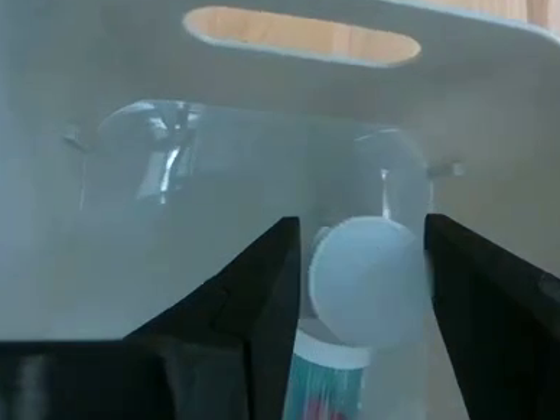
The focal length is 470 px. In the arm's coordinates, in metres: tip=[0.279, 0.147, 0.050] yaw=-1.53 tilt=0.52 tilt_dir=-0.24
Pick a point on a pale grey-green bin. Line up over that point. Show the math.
Pale grey-green bin: at (42, 62)
Going straight down, the gripper lands at: (374, 239)
Error right in the picture ≈ -0.075 m
Error up in the picture ≈ 0.039 m
Picture right, in the arm's axes = (cos(yaw), sin(yaw)) = (cos(-1.53), sin(-1.53)) = (0.041, -0.999)
Picture up, in the arm's axes = (-sin(yaw), cos(yaw)) = (0.999, 0.041)
Move = error right × picture right + error up × picture up = -0.075 × (0.041, -0.999) + 0.039 × (0.999, 0.041) = (0.036, 0.077) m
Target = tip + move = (0.279, 0.147) + (0.036, 0.077) = (0.315, 0.224) m
Distance to move = √(0.036² + 0.077²) = 0.085 m
Already lined up (within 0.02 m)? 0.085 ≥ 0.02, so no
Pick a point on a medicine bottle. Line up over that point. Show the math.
Medicine bottle: at (365, 280)
Going straight down, the gripper lands at: (374, 239)
Error right in the picture ≈ -0.004 m
Error up in the picture ≈ -0.008 m
Picture right, in the arm's axes = (cos(yaw), sin(yaw)) = (cos(-1.53), sin(-1.53)) = (0.041, -0.999)
Picture up, in the arm's axes = (-sin(yaw), cos(yaw)) = (0.999, 0.041)
Move = error right × picture right + error up × picture up = -0.004 × (0.041, -0.999) + (-0.008) × (0.999, 0.041) = (-0.008, 0.004) m
Target = tip + move = (0.279, 0.147) + (-0.008, 0.004) = (0.271, 0.151) m
Distance to move = √((-0.008)² + 0.004²) = 0.009 m
Already lined up (within 0.02 m)? 0.009 < 0.02, so yes
